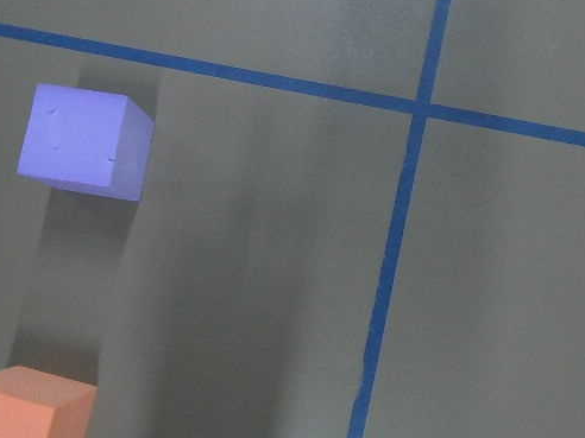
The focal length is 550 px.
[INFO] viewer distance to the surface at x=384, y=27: 39.9 centimetres.
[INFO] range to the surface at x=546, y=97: 38.9 centimetres.
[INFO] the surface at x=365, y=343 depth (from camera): 37.6 centimetres.
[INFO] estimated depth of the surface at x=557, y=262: 37.7 centimetres.
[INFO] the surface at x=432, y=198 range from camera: 38.4 centimetres.
